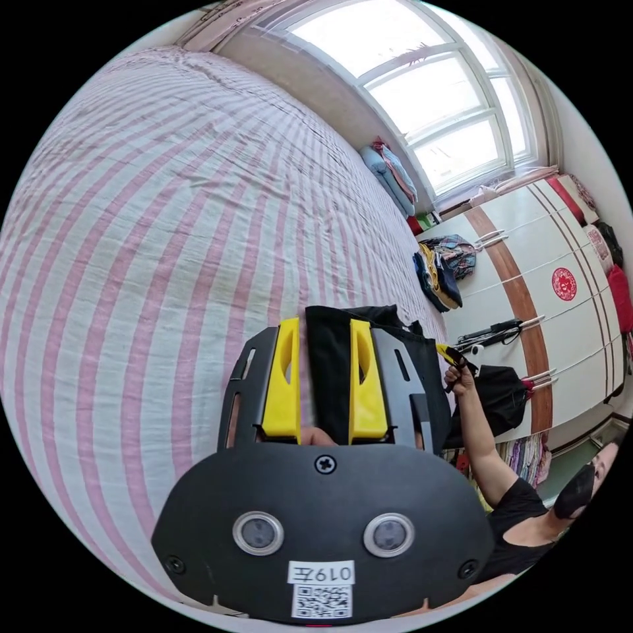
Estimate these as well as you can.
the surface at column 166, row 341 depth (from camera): 0.105 m
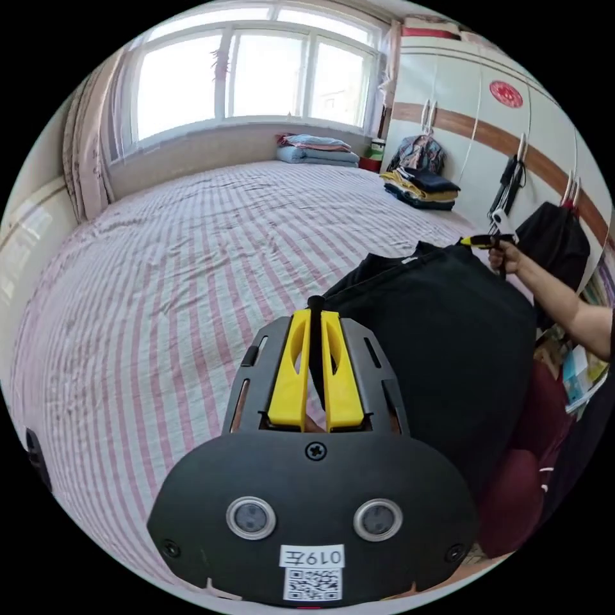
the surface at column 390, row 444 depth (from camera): 0.046 m
